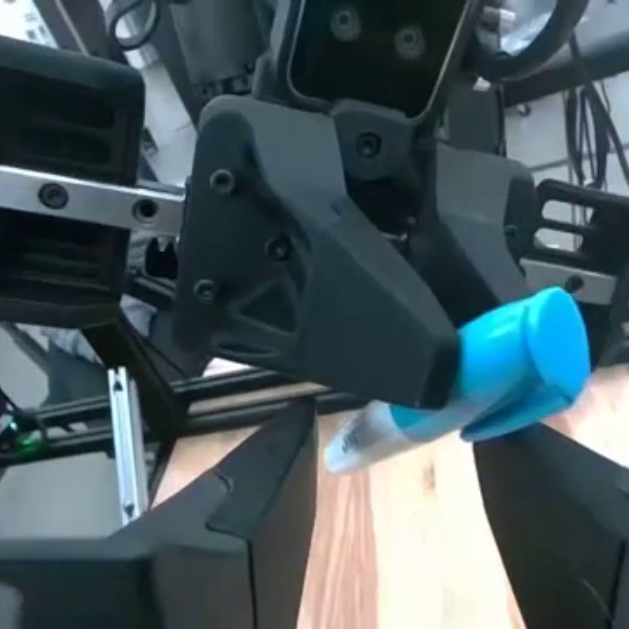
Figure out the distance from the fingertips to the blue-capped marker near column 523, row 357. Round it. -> around 4 centimetres
